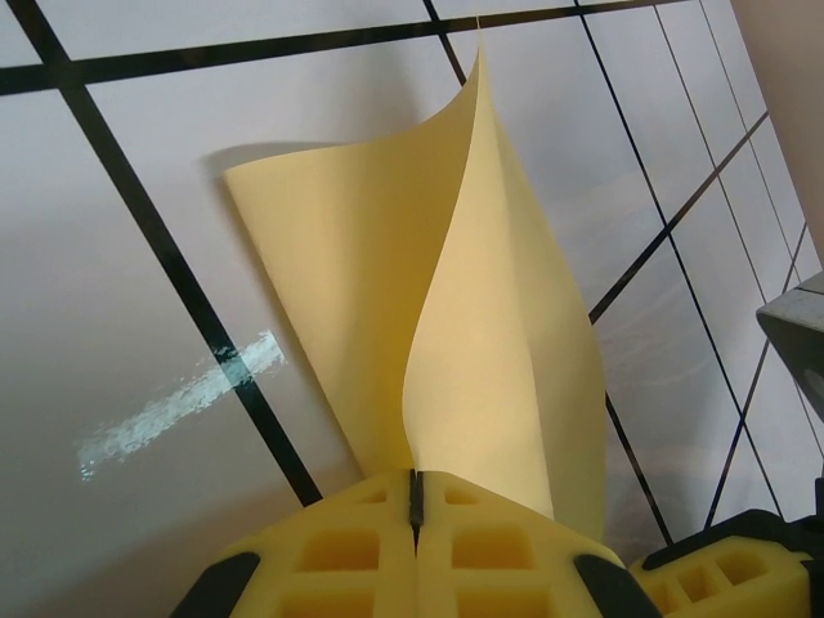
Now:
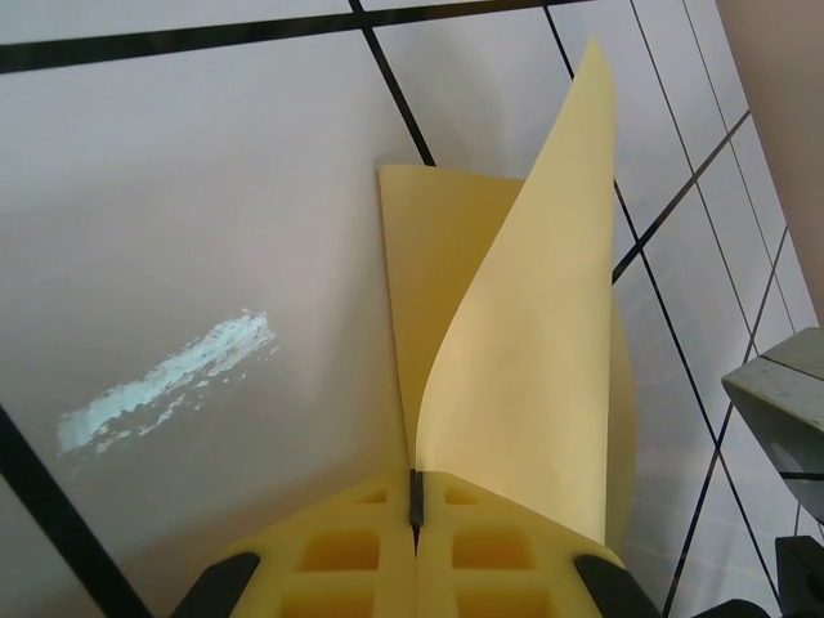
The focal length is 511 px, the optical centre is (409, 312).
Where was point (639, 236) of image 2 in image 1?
[667, 222]
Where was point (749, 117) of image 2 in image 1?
[768, 118]
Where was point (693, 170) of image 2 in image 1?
[715, 165]
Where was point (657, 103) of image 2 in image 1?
[679, 100]
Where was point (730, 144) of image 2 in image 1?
[750, 143]
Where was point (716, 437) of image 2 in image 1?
[742, 415]
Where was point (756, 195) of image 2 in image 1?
[775, 190]
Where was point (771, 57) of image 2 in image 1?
[788, 58]
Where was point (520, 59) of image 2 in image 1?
[557, 56]
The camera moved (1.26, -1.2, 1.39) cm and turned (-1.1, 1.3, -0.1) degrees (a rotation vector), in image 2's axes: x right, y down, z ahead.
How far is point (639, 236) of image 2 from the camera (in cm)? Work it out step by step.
In image 1: (667, 222)
Lens distortion: small
Corrected for the turn = (667, 222) rotated by (1.1, -1.3, 0.1) degrees = (654, 213)
Disparity in y = 213 - 236 = -23 px
Pixels from centre = 213 - 312 = -99 px
Depth = (focal length * move down - pixels from centre * move ahead) / disparity = (511 * (-1.2) - (-99) * 1.39) / (-23) = (-613.2 - (-137.61)) / (-23) = -475.59 / (-23) = 20.7 cm
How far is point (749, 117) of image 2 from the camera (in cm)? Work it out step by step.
In image 1: (768, 118)
Lens distortion: small
Corrected for the turn = (768, 118) rotated by (1.1, -1.3, 0.1) degrees = (754, 110)
Disparity in y = 110 - 117 = -7 px, too small to triangulate
Estimated depth ~ 39.6 cm
